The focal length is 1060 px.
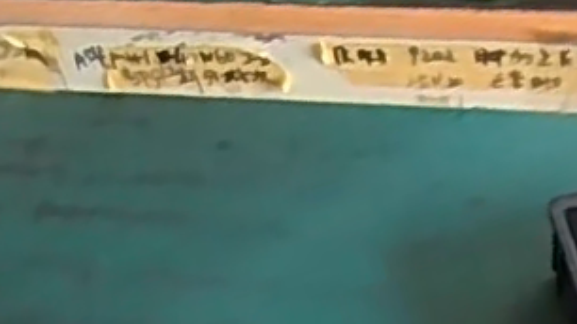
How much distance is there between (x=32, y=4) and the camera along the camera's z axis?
0.476 meters

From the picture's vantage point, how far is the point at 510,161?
3.164 feet

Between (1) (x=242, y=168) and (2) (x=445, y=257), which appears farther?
(1) (x=242, y=168)

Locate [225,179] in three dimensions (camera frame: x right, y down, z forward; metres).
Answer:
(-0.059, 0.017, 1.009)

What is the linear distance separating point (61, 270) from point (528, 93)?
58.1 centimetres

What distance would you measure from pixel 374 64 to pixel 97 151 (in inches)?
25.69

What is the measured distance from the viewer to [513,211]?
0.911m

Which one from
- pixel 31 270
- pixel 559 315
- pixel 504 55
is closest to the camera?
pixel 504 55

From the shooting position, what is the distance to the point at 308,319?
85.3 cm

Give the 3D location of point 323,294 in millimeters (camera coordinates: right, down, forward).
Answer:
(29, 108, 870)

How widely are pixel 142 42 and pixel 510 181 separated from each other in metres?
0.537

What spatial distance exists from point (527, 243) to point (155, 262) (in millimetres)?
316

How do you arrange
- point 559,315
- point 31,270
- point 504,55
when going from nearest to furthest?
point 504,55
point 559,315
point 31,270

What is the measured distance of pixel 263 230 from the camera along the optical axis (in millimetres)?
940

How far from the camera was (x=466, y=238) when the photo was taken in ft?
2.934

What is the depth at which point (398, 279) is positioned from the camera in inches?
34.28

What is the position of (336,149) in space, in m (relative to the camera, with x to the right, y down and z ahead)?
(0.046, -0.012, 1.017)

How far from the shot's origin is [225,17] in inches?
17.98

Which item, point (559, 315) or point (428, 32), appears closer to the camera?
point (428, 32)

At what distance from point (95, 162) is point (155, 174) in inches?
2.71

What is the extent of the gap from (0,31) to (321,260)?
46.2 centimetres

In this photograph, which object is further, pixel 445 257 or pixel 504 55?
pixel 445 257

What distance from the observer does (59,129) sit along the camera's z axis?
1107 millimetres
